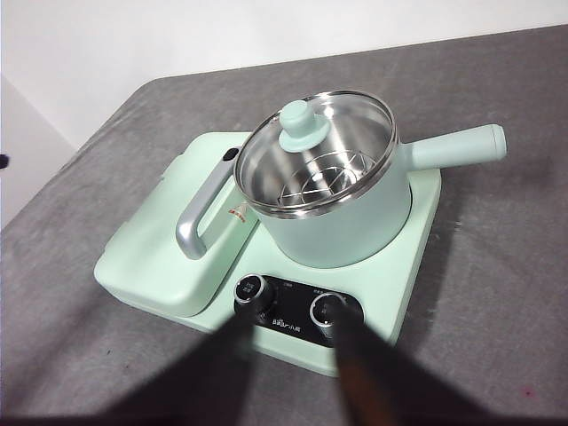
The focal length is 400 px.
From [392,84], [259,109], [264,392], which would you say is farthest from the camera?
[259,109]

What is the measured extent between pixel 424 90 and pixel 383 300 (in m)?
0.384

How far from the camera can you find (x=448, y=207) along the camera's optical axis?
450 mm

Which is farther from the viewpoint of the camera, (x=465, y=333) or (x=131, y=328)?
(x=131, y=328)

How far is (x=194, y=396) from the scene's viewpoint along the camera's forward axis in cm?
7.2

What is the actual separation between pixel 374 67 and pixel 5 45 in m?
1.138

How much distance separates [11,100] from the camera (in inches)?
46.32

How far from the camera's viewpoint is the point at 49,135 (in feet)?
4.175

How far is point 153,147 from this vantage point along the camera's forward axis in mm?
799

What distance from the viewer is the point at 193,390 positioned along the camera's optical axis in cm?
7.3

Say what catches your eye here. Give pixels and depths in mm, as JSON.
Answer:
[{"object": "lid", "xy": [302, 153], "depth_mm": 373}, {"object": "small steamer", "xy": [339, 202], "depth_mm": 321}, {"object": "steel rack", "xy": [317, 182], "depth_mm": 367}]

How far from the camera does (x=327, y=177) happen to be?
36.5 centimetres

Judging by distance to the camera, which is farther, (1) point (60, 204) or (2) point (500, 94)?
(1) point (60, 204)

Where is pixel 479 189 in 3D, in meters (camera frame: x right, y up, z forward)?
(0.211, 0.025, 0.450)

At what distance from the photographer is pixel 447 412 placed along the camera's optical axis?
6.6 cm

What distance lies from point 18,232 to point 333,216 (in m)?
0.721

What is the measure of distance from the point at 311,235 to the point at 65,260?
500 millimetres

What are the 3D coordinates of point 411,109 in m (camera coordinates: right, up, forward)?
(0.175, 0.149, 0.583)
